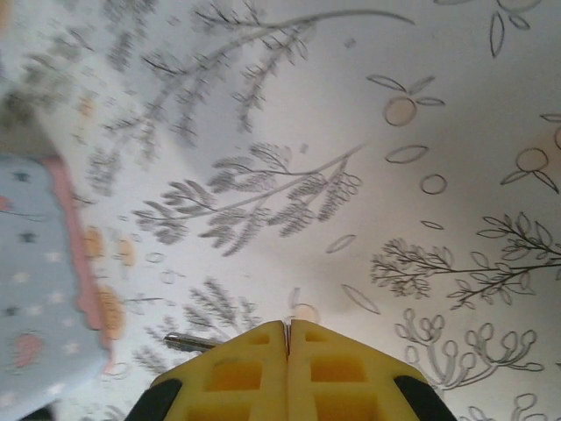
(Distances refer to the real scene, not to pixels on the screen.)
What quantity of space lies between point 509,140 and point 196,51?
0.110 meters

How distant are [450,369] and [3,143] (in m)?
0.273

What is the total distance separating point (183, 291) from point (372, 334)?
0.083 meters

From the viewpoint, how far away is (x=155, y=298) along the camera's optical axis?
16.0 cm

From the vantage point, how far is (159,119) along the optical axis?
14.5cm

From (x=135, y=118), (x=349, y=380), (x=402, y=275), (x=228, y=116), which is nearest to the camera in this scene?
(x=349, y=380)

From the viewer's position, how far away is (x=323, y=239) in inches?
4.46

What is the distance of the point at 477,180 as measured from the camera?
3.51 inches

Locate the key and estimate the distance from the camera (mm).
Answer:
(185, 341), 153 mm

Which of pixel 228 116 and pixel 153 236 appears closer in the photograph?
pixel 228 116

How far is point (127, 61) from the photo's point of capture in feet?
0.494

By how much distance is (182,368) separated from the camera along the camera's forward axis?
6.9 cm

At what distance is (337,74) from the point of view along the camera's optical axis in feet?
0.343

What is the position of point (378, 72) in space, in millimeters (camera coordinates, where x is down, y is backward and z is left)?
(-40, -98, -28)

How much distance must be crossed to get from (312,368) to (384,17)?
0.307 ft

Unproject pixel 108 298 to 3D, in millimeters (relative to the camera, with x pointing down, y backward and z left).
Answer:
(47, -179, 92)

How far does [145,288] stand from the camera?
162 millimetres

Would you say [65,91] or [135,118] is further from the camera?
[65,91]
